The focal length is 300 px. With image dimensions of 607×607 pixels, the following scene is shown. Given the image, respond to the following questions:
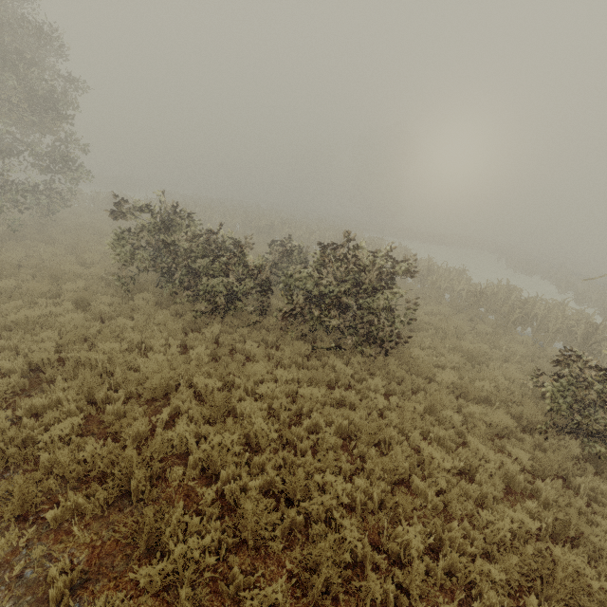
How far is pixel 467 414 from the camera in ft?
25.0

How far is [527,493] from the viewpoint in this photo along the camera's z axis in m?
5.74

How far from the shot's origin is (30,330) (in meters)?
8.07

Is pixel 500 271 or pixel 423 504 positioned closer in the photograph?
pixel 423 504

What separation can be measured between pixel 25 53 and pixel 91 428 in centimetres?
1610

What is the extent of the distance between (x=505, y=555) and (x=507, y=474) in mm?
1709

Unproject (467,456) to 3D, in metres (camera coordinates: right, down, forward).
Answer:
(3.26, 3.06, 6.05)

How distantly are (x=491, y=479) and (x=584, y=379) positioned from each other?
3.38 metres

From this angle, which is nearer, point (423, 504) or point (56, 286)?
point (423, 504)

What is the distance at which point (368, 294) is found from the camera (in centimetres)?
882

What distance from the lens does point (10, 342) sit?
7.10m

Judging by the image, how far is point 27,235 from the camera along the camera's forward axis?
1545 cm

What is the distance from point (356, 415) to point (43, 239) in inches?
700

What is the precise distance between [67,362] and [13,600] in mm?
4187

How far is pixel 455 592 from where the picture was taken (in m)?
4.12

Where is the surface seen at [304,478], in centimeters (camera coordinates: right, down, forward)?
(2, 281, 487)

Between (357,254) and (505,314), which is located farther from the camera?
(505,314)

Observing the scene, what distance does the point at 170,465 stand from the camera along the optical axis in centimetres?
517

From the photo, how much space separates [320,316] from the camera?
849cm

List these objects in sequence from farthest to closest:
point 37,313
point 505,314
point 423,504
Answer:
point 505,314 → point 37,313 → point 423,504

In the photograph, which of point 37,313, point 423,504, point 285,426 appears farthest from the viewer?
point 37,313
